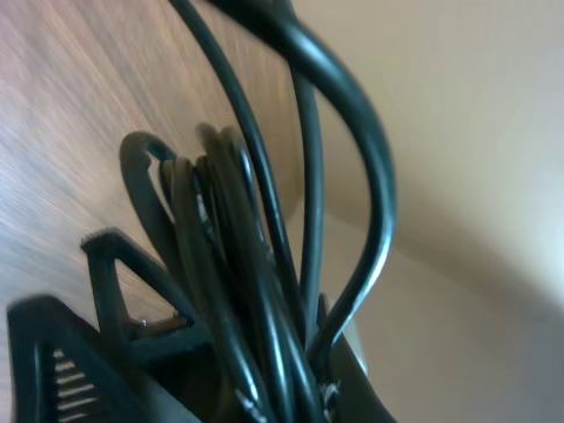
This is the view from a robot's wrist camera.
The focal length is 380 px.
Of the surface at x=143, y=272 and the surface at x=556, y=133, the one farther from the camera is the surface at x=556, y=133.
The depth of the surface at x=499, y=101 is 423mm.
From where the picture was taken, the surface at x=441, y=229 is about 740mm away.
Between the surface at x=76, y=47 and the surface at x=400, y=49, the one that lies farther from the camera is the surface at x=400, y=49.
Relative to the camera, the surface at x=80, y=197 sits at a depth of 355mm.
